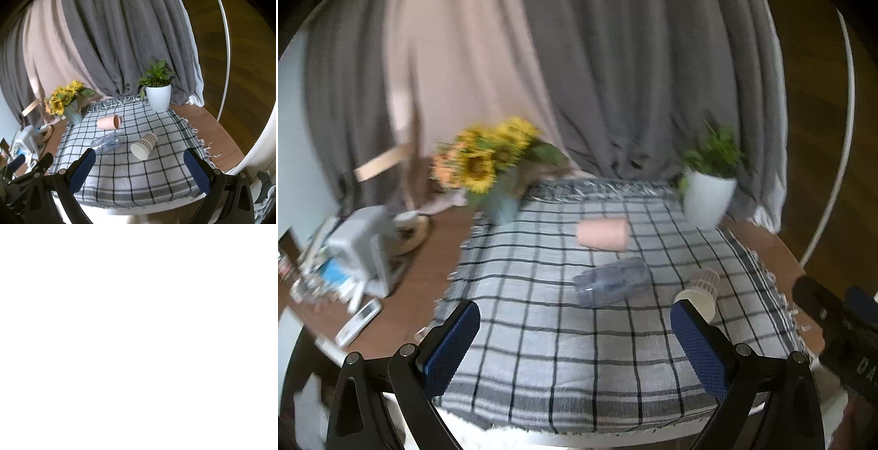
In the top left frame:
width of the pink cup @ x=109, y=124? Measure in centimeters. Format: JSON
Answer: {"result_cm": 7.0}
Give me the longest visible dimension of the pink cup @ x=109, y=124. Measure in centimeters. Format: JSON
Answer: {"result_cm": 13.2}
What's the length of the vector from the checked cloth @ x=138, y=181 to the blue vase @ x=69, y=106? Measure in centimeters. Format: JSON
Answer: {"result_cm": 53.8}
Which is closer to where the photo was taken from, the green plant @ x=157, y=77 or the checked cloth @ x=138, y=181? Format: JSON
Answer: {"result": "checked cloth"}
